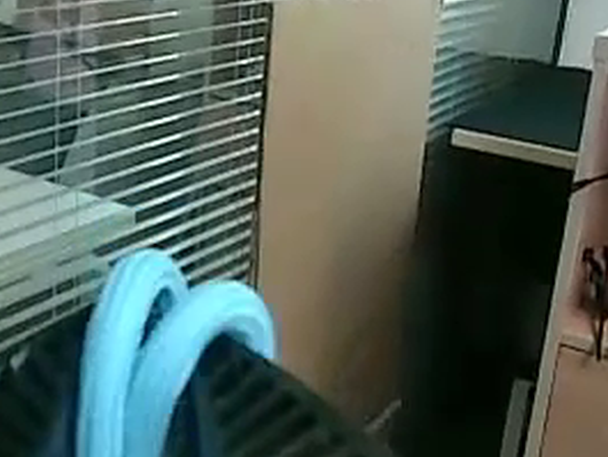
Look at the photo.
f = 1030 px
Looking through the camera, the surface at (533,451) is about 130 cm away.
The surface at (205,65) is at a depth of 113 cm.
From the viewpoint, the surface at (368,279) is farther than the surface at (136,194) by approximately 47 cm.
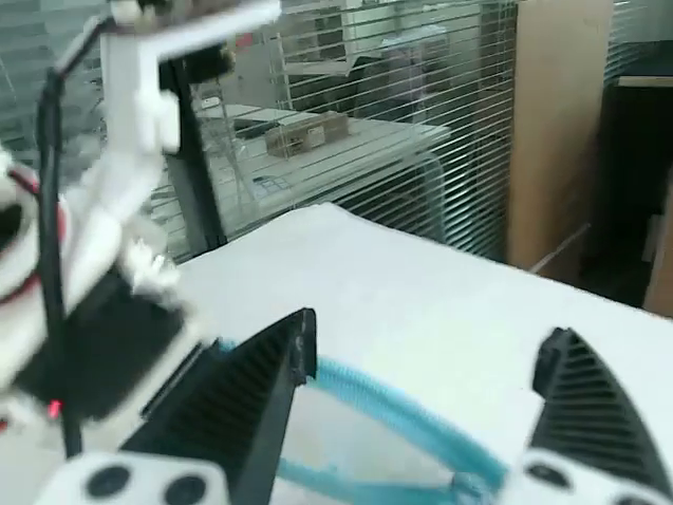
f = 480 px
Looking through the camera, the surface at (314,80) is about 81 cm away.
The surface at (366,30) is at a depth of 84 cm.
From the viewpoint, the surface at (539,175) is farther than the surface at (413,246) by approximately 63 cm.
